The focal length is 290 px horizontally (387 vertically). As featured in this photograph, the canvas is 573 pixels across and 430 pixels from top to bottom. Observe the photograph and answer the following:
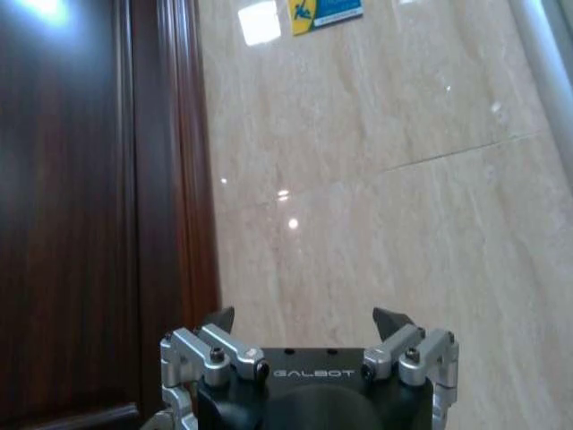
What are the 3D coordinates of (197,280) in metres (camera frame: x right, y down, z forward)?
(-0.133, 0.067, 0.416)

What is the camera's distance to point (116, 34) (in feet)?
2.050

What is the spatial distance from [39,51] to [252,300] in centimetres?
65.1

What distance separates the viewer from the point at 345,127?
1.502ft

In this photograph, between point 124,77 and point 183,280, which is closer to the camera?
point 183,280

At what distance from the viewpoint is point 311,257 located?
16.71 inches

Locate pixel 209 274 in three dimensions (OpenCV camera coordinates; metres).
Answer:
(-0.116, 0.060, 0.416)

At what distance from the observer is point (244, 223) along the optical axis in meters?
0.444

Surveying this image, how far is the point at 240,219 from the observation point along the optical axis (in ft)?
1.461

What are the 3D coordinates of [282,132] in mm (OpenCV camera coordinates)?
(-11, -104, 467)

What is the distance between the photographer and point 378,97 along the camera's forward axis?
46.2 cm

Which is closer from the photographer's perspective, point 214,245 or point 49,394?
point 214,245

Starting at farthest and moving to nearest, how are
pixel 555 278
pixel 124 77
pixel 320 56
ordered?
pixel 124 77
pixel 320 56
pixel 555 278

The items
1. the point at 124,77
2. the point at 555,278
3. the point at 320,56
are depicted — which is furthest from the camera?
the point at 124,77

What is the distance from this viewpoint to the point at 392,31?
0.481 m

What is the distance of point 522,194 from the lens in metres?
0.410

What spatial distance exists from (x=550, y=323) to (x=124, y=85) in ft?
2.593

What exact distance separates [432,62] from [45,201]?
2.464ft

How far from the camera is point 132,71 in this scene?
60.9cm

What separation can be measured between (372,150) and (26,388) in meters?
0.699

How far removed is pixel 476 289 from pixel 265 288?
0.293 metres

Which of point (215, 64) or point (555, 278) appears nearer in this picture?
point (555, 278)

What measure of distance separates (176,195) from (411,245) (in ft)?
1.151
